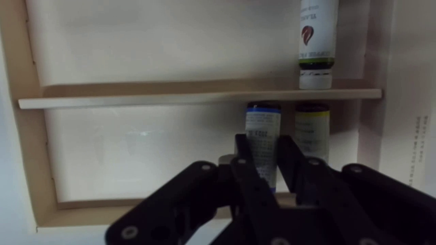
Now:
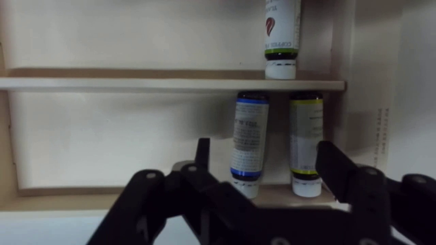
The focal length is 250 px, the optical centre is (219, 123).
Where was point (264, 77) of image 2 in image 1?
[298, 87]
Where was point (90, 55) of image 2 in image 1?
[122, 70]
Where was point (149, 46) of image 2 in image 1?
[180, 58]
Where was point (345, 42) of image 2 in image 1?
[383, 48]
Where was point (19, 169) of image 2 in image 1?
[58, 183]
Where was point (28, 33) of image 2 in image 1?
[60, 50]
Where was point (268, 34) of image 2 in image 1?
[305, 43]
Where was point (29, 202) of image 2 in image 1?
[69, 216]
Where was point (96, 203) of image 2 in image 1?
hidden
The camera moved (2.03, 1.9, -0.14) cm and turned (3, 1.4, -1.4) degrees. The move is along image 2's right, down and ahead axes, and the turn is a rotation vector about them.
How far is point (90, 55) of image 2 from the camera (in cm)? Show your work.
Match in image 1: (122, 70)
Lens distortion: small
With the camera's turn undone = (122, 70) rotated by (-3, -1.4, 1.4) degrees = (117, 81)
Disparity in x = 117 - 90 = 27 px
Pixels from centre = 117 - 219 = -102 px
Depth = (focal length * move right - pixels from centre * move ahead) / disparity = (250 * 2.03 - (-102) * (-0.14)) / 27 = (507.5 - 14.28) / 27 = 493.22 / 27 = 18.3 cm
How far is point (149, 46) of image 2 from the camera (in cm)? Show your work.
Match in image 1: (180, 58)
Lens distortion: small
With the camera's turn undone = (180, 58) rotated by (-3, -1.4, 1.4) degrees = (176, 71)
Disparity in x = 176 - 149 = 27 px
Pixels from centre = 176 - 219 = -43 px
Depth = (focal length * move right - pixels from centre * move ahead) / disparity = (250 * 2.03 - (-43) * (-0.14)) / 27 = (507.5 - 6.02) / 27 = 501.48 / 27 = 18.6 cm
